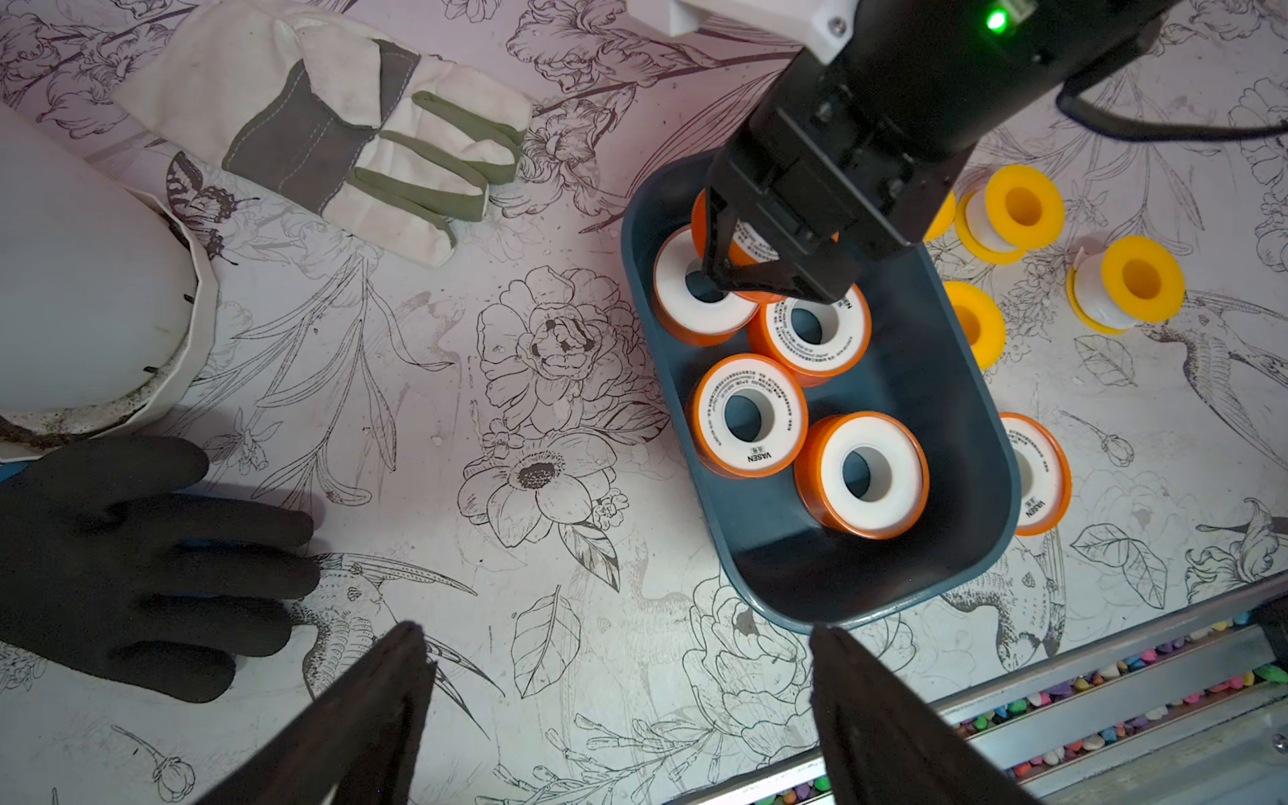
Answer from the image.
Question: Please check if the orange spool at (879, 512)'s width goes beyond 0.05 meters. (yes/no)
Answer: yes

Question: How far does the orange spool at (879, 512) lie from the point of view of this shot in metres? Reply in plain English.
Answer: 0.265 meters.

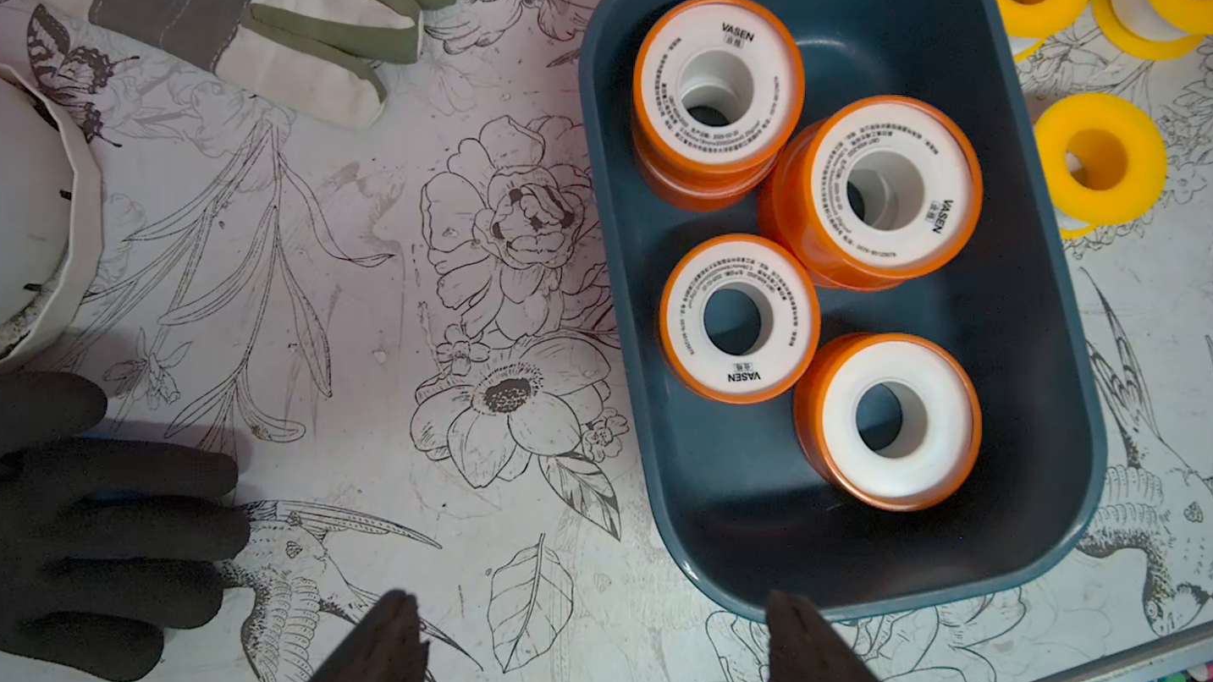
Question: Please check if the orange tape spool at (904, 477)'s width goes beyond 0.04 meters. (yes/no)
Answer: yes

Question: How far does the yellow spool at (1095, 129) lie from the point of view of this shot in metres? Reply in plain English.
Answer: 0.259 meters.

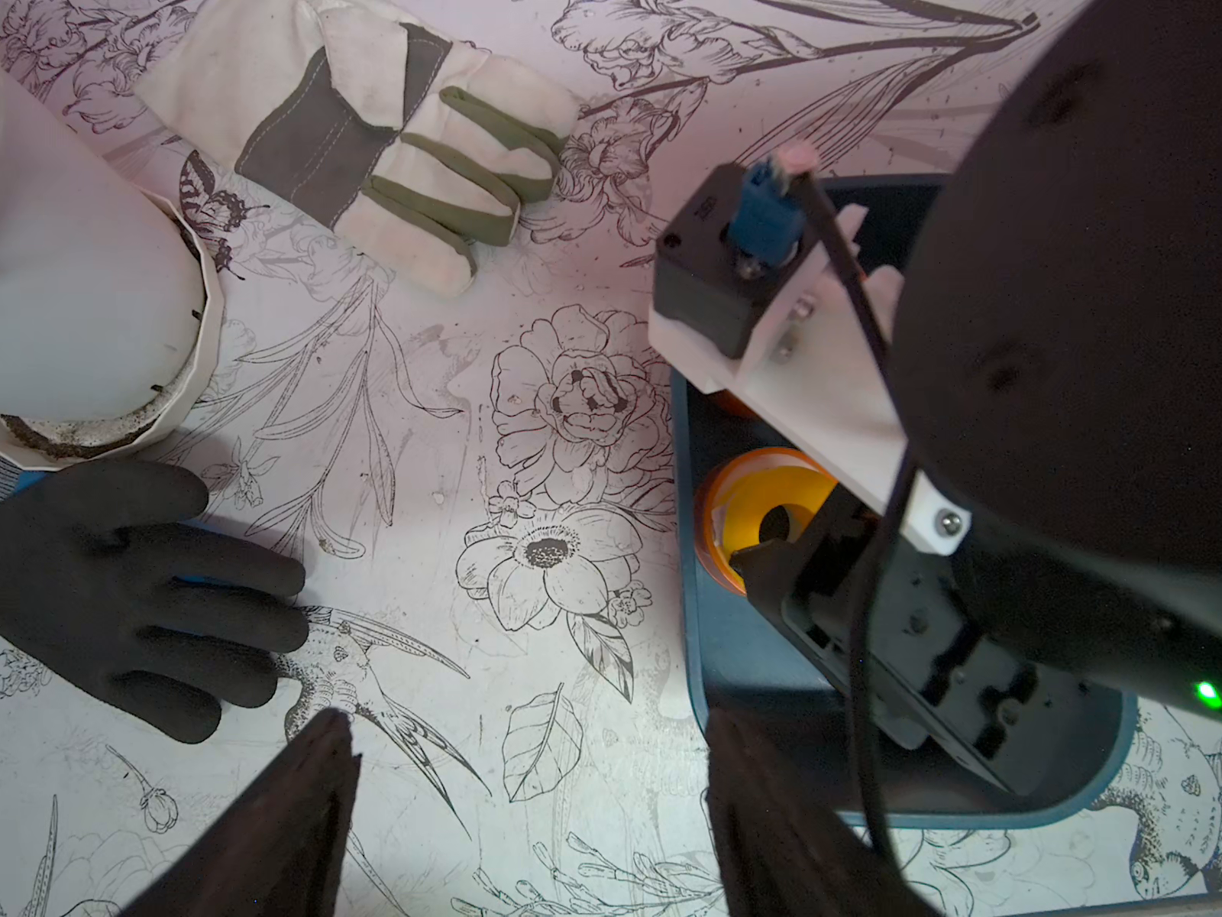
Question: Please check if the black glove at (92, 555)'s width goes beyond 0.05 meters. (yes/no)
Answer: yes

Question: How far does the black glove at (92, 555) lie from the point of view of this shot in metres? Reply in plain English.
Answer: 0.267 meters.

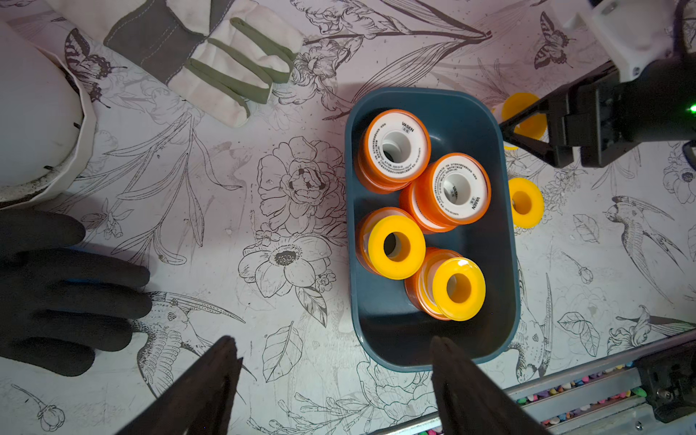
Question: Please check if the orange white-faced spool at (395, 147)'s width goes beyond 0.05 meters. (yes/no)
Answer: yes

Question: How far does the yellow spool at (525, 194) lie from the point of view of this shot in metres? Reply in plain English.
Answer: 0.299 meters.

